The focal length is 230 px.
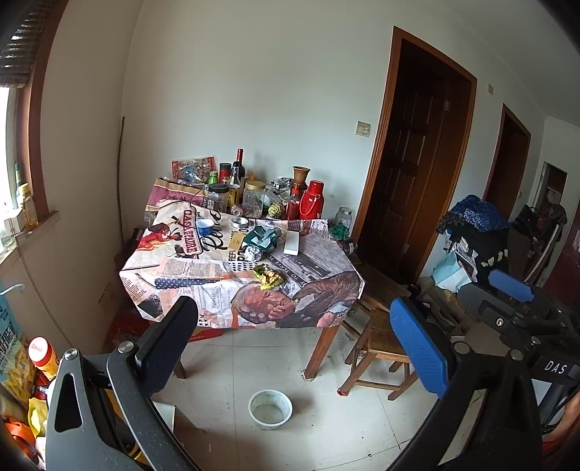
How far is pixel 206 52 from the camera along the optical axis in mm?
858

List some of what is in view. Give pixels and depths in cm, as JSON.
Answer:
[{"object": "foil ball", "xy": [252, 253], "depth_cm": 71.2}, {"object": "table", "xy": [332, 292], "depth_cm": 69.1}, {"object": "white bowl", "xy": [270, 409], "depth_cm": 85.4}, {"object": "crumpled teal wrapper", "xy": [264, 236], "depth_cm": 77.5}, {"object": "crumpled yellow-green wrapper", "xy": [269, 277], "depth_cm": 64.9}]

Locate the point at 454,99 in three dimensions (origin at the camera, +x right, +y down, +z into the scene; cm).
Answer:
(135.3, -111.9, 128.5)

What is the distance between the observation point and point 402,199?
6.599ft

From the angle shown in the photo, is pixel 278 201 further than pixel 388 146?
No

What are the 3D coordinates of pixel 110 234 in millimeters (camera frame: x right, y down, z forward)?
(-1031, 0, 1025)

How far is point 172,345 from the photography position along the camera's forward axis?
0.277ft

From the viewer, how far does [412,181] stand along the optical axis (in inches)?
73.78

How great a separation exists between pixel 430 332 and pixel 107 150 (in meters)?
1.390

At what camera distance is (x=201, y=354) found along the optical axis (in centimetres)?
108.9

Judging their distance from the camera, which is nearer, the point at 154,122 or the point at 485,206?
the point at 154,122

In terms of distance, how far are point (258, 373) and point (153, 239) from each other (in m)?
0.853

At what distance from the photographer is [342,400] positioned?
3.122 feet

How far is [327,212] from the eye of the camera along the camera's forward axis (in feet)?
4.715

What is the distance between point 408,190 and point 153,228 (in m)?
2.039

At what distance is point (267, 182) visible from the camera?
1281 mm

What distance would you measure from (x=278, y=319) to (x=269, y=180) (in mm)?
815

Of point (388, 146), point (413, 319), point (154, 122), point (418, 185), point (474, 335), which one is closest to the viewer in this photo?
point (413, 319)
